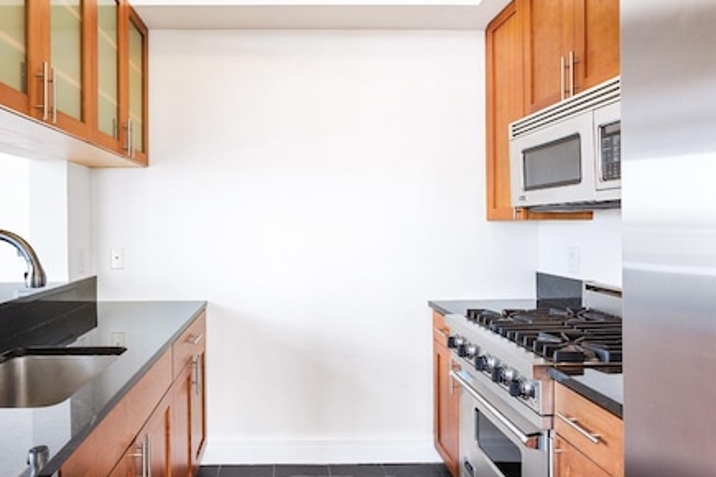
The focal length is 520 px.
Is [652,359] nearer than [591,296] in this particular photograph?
Yes

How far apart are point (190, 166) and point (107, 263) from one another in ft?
2.22

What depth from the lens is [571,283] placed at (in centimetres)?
269

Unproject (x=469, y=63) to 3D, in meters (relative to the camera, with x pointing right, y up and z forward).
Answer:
(0.59, 0.94, 2.88)

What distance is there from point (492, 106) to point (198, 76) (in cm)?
156

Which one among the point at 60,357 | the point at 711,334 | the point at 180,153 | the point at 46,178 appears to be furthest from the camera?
the point at 180,153

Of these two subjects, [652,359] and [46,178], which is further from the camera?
[46,178]

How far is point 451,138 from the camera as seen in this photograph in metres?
2.89

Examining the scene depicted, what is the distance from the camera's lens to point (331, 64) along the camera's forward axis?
9.14ft

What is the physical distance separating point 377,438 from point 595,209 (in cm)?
157

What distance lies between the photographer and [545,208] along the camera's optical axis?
2268mm

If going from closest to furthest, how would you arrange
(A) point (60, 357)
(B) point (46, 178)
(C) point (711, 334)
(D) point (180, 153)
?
(C) point (711, 334), (A) point (60, 357), (B) point (46, 178), (D) point (180, 153)

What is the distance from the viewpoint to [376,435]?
2.85m

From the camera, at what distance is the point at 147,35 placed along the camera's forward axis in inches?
104

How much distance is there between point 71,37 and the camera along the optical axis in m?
1.66

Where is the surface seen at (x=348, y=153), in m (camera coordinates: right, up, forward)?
(-0.06, 0.46, 2.81)

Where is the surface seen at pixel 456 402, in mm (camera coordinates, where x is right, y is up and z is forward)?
(435, -743, 2456)

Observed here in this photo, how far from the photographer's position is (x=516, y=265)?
297 cm

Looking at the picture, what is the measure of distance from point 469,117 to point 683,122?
202cm

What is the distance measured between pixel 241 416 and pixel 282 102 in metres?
1.70

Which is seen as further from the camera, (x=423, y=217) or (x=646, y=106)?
(x=423, y=217)

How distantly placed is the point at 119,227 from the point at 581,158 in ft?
7.11

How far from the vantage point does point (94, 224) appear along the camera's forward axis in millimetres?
2615
